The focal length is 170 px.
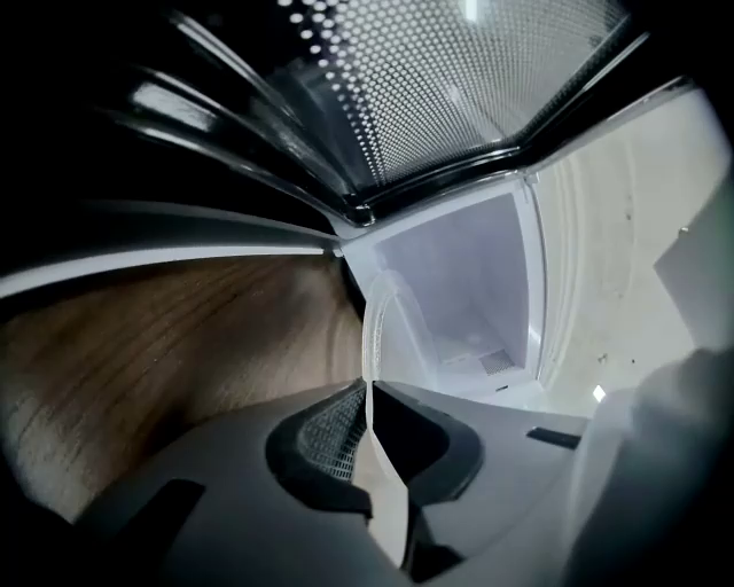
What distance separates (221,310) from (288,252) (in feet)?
0.194

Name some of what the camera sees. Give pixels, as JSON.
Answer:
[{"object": "glass turntable plate", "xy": [375, 327]}]

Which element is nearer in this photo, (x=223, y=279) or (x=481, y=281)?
(x=223, y=279)

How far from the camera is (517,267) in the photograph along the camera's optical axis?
0.194m

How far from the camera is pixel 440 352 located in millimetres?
365

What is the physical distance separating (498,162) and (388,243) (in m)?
0.349

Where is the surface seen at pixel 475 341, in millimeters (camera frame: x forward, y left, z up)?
(343, -240, -101)

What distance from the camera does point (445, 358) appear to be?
34.3 centimetres

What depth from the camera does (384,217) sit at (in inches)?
5.18

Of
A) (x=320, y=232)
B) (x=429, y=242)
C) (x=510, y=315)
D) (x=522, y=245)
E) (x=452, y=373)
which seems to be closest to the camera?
(x=320, y=232)

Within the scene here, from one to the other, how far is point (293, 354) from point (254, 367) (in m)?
0.029

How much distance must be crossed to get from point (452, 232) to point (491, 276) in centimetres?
15.2

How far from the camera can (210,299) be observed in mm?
62

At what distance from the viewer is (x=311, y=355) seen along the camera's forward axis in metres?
0.115

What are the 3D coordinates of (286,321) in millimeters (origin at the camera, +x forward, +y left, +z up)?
(104, 52, -16)

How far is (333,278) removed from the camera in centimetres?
19.1

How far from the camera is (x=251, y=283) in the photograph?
0.286 feet

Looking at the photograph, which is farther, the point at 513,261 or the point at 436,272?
the point at 436,272
